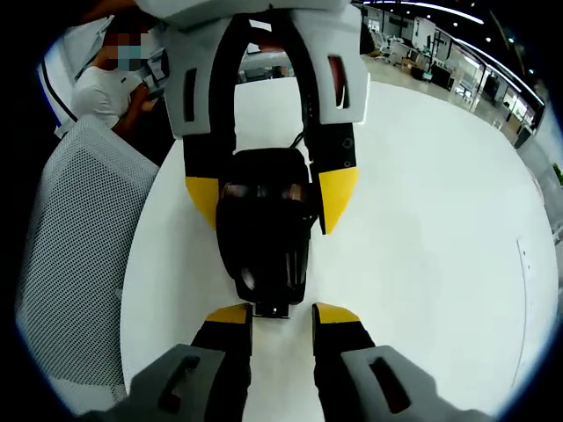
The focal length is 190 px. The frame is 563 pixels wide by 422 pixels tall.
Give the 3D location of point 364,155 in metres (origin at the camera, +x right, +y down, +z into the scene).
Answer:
(0.095, -0.074, 0.196)

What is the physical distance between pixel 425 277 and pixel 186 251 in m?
0.221

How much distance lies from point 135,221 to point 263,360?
0.233 m

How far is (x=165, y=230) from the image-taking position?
0.554 ft

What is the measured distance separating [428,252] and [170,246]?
9.89 inches

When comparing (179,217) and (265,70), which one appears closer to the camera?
(179,217)

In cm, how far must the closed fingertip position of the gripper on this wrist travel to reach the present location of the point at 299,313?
1.2

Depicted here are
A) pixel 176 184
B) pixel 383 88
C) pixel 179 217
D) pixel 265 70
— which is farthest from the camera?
pixel 265 70

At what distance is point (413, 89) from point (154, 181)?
365.2cm

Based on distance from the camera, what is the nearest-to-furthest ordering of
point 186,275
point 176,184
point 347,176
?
point 347,176, point 186,275, point 176,184

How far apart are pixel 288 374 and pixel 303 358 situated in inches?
0.69

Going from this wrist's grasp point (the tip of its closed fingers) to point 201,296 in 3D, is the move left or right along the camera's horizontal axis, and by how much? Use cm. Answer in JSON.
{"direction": "left", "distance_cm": 7.3}

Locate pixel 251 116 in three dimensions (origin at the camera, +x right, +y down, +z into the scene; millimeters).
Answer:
(-51, -158, 256)

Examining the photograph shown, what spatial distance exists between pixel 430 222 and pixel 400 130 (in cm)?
16.0

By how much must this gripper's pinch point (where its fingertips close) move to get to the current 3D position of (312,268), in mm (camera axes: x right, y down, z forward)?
(18, -22, 15)

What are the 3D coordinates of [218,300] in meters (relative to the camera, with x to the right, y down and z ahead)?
(-0.053, 0.066, 0.133)

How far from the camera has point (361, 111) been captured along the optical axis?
0.071 m

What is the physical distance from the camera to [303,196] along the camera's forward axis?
8.2cm

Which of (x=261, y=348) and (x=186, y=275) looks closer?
(x=261, y=348)

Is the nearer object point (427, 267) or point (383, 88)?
point (427, 267)

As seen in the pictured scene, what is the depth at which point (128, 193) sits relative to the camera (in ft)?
0.622

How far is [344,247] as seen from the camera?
5.77 inches

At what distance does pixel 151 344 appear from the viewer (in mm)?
111

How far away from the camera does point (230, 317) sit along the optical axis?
0.087 m

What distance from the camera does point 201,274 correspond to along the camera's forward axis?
0.144 metres

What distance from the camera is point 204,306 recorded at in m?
0.131

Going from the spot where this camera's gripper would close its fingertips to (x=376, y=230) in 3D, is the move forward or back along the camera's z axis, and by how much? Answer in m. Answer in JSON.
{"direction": "forward", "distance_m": 0.025}
